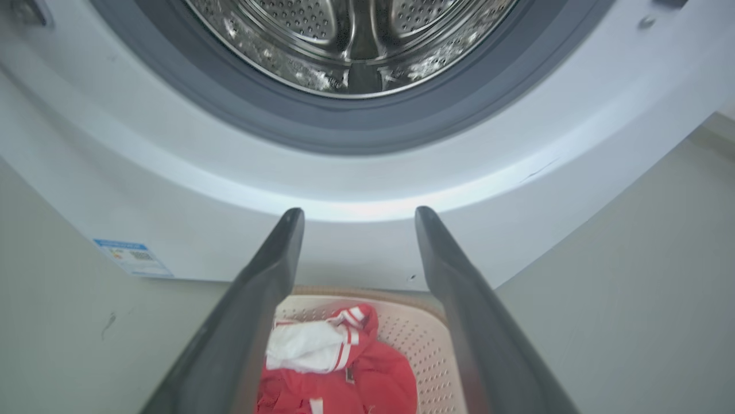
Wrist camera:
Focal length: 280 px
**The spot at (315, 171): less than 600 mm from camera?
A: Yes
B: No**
A

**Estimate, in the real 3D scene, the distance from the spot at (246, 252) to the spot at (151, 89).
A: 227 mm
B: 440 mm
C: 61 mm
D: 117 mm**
A

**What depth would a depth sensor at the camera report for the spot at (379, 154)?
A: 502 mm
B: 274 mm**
B

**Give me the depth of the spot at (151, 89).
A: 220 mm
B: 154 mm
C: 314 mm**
A

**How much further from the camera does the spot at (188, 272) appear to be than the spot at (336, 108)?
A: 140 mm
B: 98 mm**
A

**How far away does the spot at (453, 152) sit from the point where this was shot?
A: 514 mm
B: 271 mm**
B

